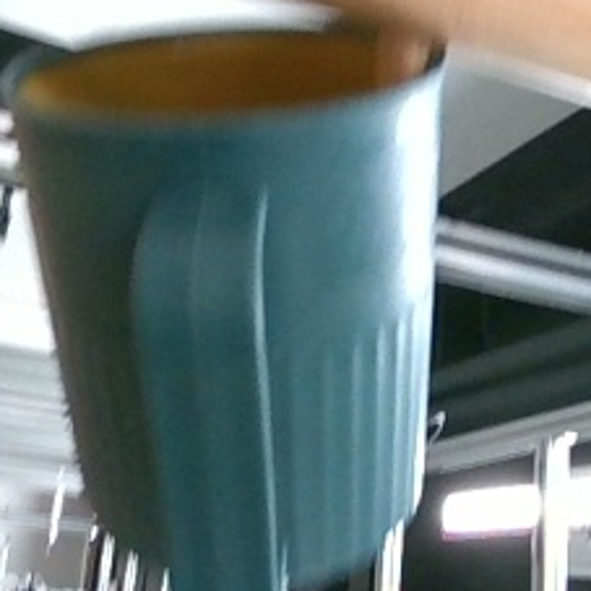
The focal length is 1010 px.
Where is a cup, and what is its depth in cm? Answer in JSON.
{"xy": [243, 321], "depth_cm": 15.8}
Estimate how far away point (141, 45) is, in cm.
21.3
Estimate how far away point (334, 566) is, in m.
0.199
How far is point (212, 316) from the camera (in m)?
0.158
